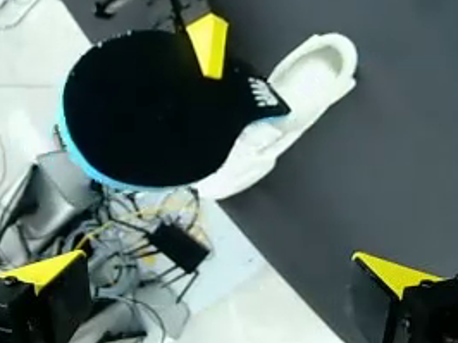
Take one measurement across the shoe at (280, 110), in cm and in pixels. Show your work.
Physical span: about 27.7 cm
Endpoints: (200, 193), (350, 40)
Apparent span = sqrt((350 - 200)^2 + (193 - 40)^2) = 214 px
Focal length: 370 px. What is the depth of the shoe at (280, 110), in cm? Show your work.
Distance from the camera = focal length * physical span / apparent span = 370 * 27.7 / 214 = 47.9 cm
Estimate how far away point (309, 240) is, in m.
0.527
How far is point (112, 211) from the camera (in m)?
1.250
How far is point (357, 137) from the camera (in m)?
0.508
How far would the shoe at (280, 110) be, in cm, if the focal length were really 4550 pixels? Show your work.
Distance from the camera = focal length * physical span / apparent span = 4550 * 27.7 / 214 = 588.9 cm
